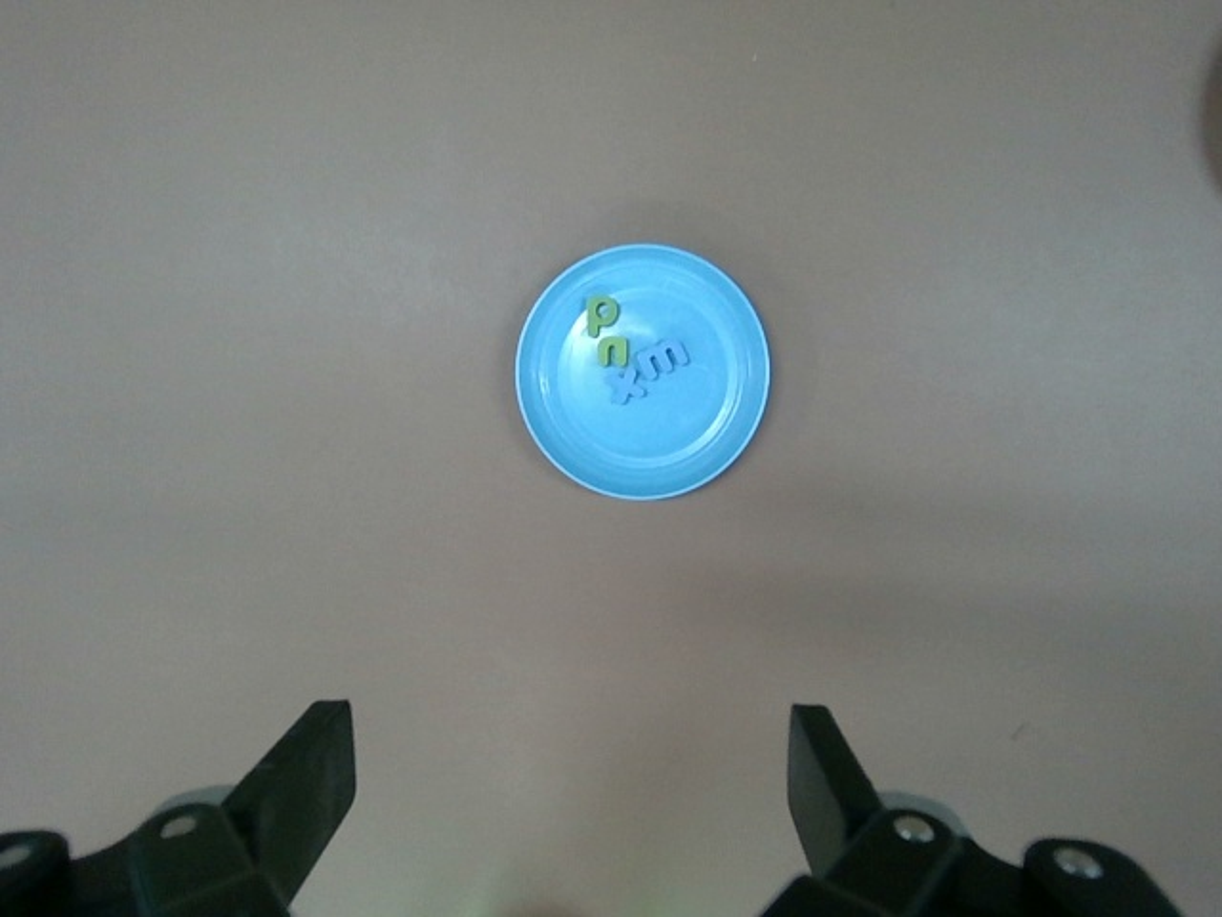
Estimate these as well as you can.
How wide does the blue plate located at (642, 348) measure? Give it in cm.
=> 19.9 centimetres
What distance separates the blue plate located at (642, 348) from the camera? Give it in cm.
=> 59.9 centimetres
